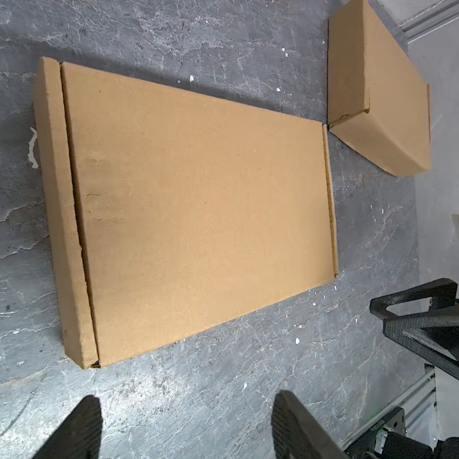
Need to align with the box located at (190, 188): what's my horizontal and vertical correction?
4 mm right, then 29 mm up
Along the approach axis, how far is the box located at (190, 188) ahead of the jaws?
140 mm
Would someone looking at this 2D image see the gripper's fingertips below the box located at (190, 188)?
yes
